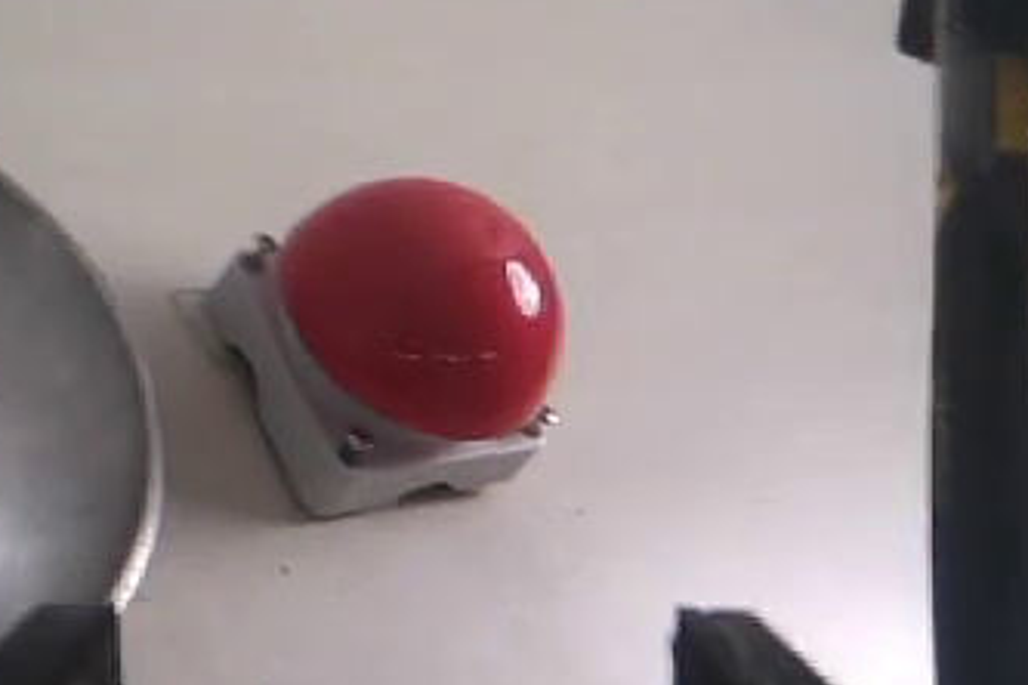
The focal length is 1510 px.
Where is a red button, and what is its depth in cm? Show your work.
Position in the image: (421, 300)
Opposite edges: (288, 308), (560, 308)
Apparent size = 560 - 288 = 272 px
Real size ~ 7.9 cm
Depth = focal length * real size / apparent size = 1510 * 7.9 / 272 = 43.9 cm
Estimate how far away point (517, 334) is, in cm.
42.3
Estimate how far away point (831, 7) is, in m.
0.892
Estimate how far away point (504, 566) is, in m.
0.459
